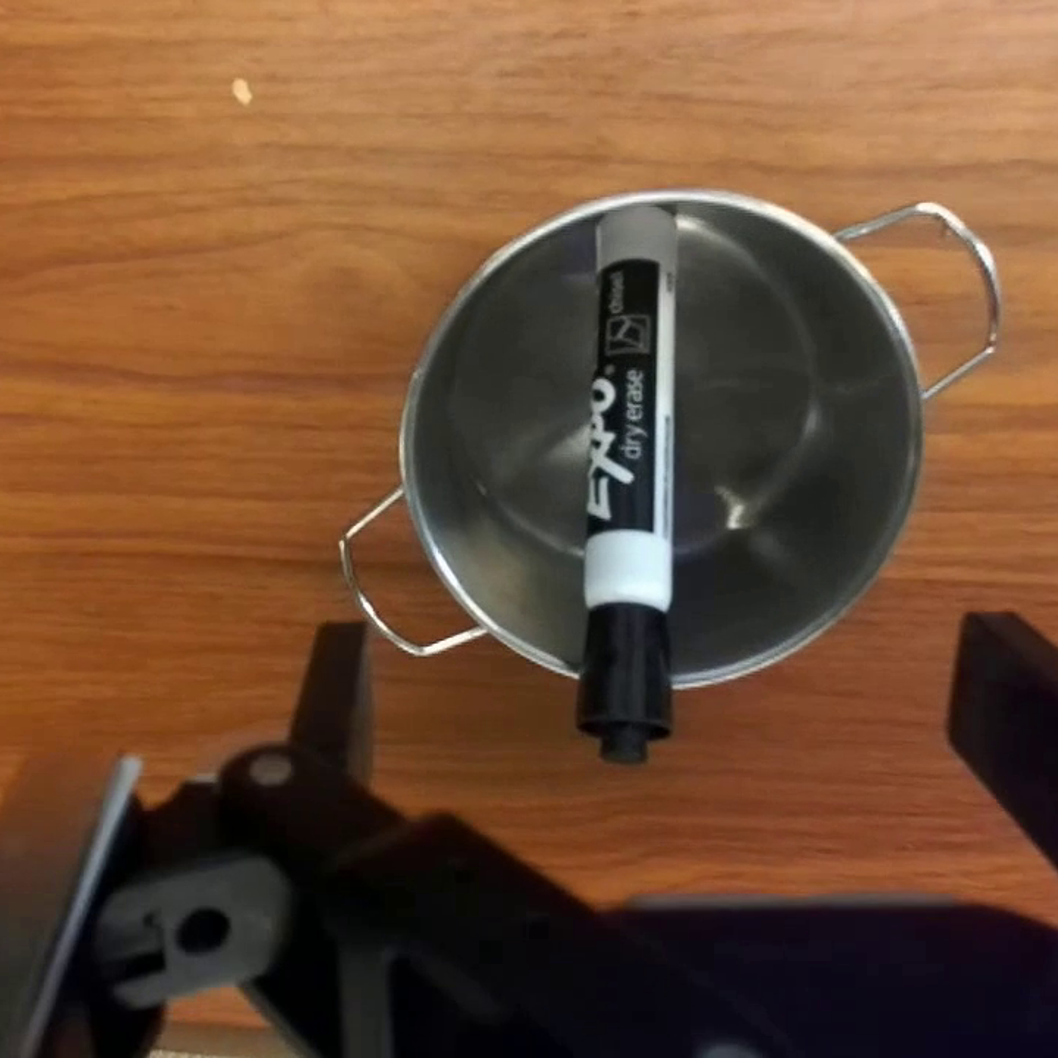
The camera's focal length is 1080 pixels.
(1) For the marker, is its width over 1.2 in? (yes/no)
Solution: no
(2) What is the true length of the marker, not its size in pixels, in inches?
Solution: The longest side of the marker is approximately 4.1 in.
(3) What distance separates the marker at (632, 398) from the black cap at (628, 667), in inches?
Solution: In the real scene, the marker and the black cap are separated by 2.1 in, point to point.
